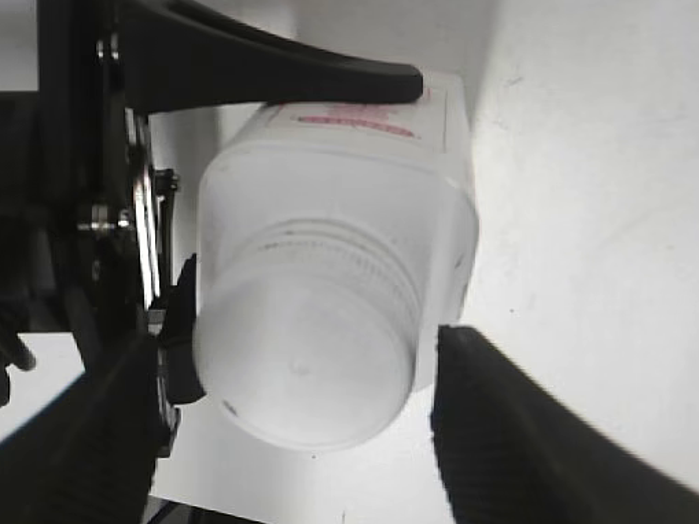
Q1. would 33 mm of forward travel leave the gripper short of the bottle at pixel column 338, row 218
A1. nope

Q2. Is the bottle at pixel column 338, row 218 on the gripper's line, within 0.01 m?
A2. nope

